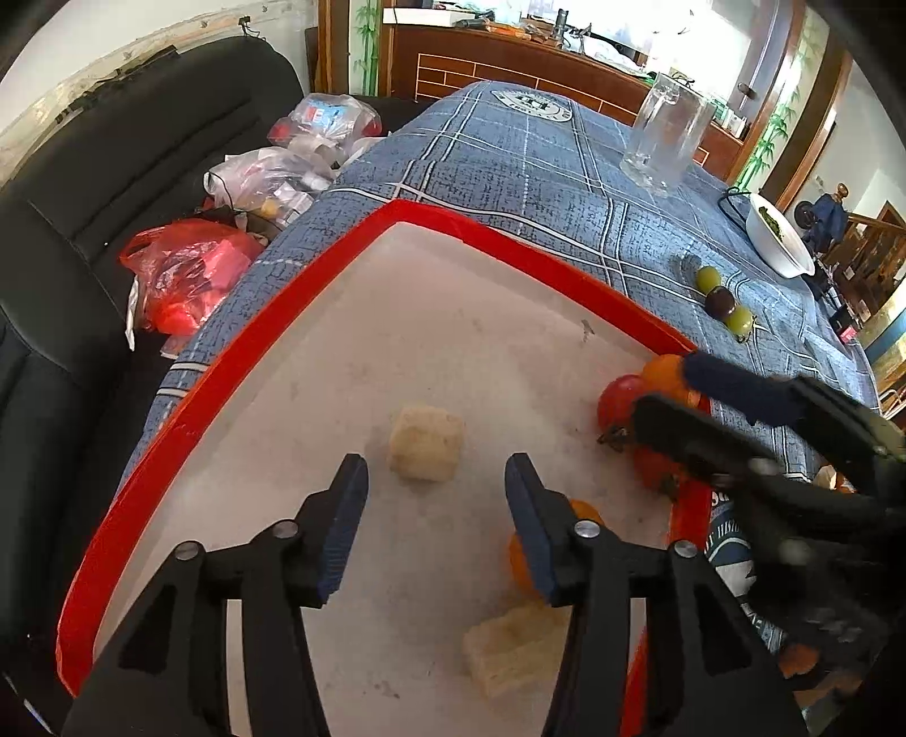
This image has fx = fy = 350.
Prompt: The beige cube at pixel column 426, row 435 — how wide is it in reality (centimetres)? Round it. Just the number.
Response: 3

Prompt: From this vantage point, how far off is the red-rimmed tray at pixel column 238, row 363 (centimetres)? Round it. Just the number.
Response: 12

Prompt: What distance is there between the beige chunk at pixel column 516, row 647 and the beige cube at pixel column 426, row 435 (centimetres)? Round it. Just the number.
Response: 8

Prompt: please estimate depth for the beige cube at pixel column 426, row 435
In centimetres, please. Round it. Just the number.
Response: 12

